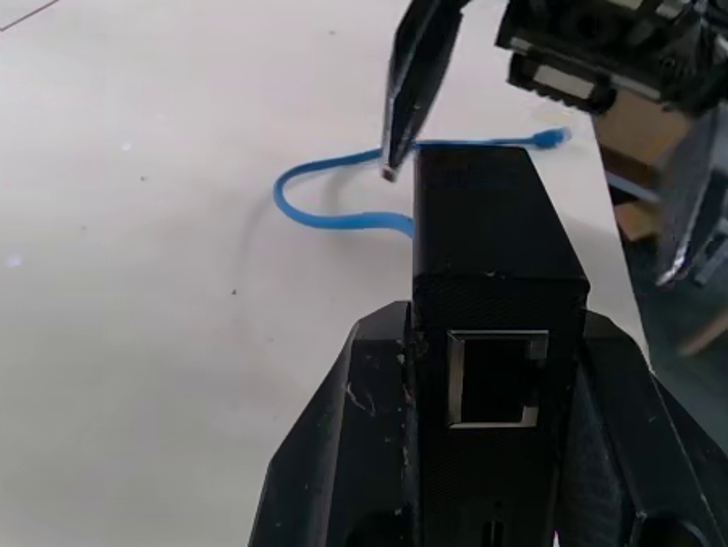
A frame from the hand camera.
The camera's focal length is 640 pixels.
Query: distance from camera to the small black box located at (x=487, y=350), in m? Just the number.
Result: 0.076
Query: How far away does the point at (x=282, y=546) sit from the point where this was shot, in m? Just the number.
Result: 0.060
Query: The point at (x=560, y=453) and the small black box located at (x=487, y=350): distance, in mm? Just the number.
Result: 17
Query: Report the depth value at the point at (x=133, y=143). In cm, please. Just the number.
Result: 32.1
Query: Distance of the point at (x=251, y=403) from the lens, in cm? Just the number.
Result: 23.4
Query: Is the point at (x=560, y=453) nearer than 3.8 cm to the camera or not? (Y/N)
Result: N
